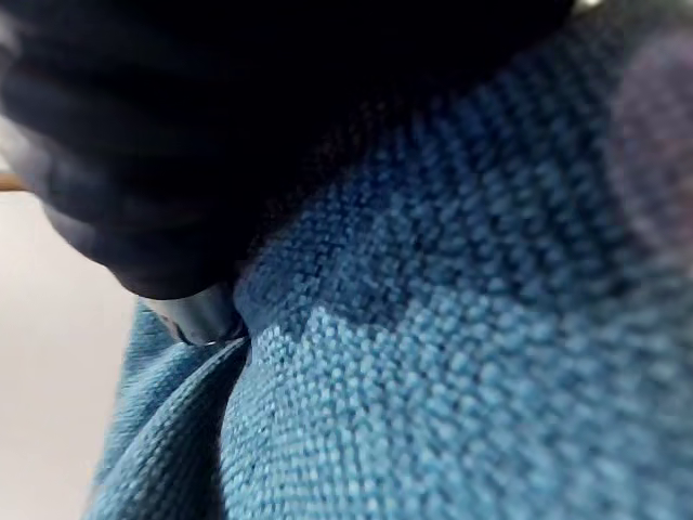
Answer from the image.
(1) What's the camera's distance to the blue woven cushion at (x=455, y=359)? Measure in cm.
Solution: Approximately 5 cm.
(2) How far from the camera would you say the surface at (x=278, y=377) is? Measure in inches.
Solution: Approximately 3 in.
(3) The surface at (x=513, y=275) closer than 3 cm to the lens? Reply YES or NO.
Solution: NO.
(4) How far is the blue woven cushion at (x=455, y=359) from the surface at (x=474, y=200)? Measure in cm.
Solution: Approximately 2 cm.
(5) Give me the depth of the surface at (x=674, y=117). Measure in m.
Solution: Approximately 0.04 m.
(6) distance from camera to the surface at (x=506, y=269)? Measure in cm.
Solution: Approximately 4 cm.
